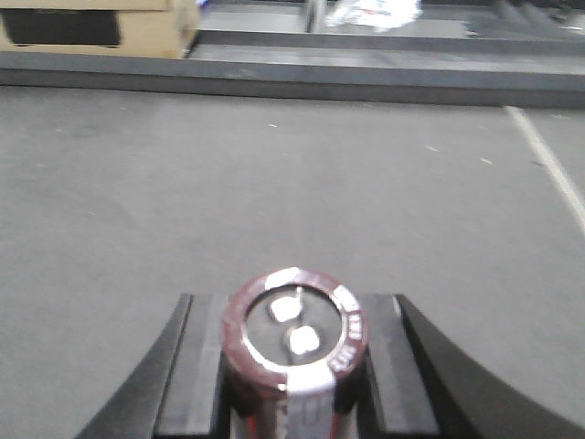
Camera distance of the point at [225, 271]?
593 mm
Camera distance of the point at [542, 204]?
723 mm
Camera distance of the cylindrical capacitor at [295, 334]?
93 mm
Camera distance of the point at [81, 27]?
926 mm
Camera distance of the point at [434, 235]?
657 mm
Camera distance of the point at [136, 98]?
941 mm
